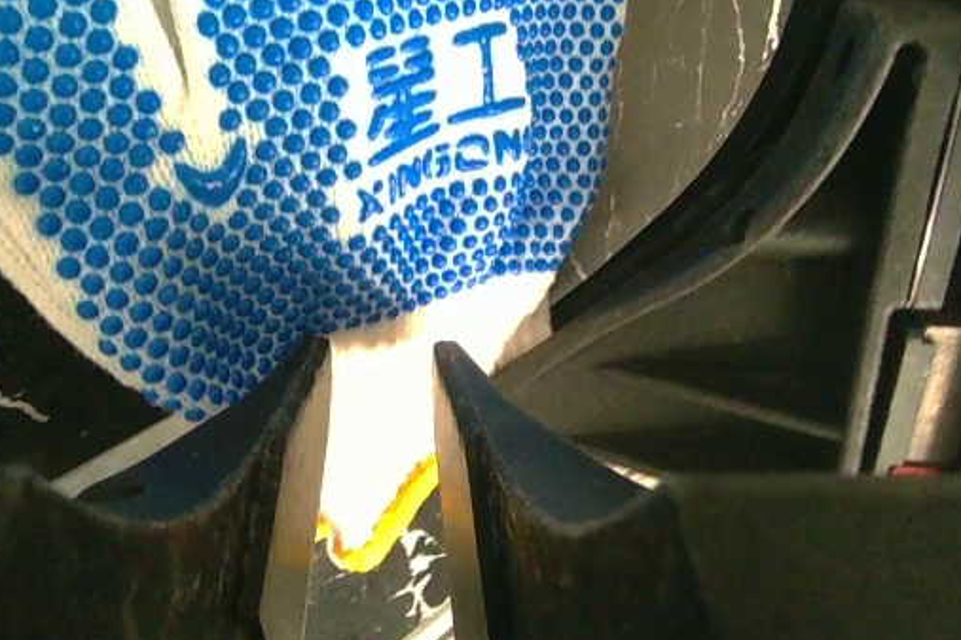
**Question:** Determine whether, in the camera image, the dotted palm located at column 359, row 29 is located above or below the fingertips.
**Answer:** above

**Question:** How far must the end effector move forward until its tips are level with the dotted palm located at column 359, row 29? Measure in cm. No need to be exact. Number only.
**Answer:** 2

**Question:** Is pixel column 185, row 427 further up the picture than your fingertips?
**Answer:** no

